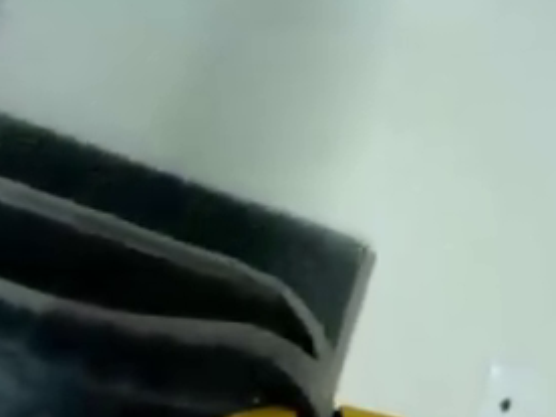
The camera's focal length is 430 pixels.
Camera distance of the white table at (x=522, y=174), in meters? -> 0.291
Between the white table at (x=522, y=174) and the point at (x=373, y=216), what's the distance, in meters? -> 0.133
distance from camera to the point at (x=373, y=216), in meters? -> 0.267
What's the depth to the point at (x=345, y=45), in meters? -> 0.310
